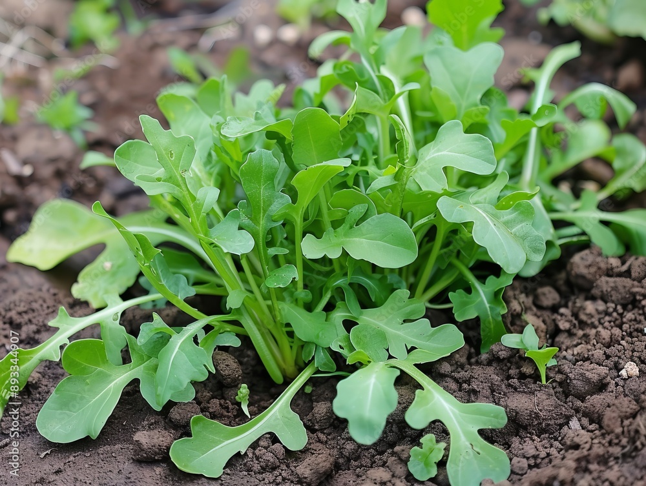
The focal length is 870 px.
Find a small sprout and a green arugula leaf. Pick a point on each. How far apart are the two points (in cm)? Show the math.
Small sprout: at (531, 349), depth ≈ 42.2 cm
Green arugula leaf: at (240, 437), depth ≈ 41.5 cm
Offset in the image plane ≈ 14.7 cm
Depth offset = 42.2 - 41.5 = 0.7 cm
Total distance = √(offset in the image plane² + depth offset²) = √(14.7² + 0.7²) = 14.7 cm
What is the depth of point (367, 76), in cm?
48.9
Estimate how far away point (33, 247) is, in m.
0.52
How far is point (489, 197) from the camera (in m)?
0.43
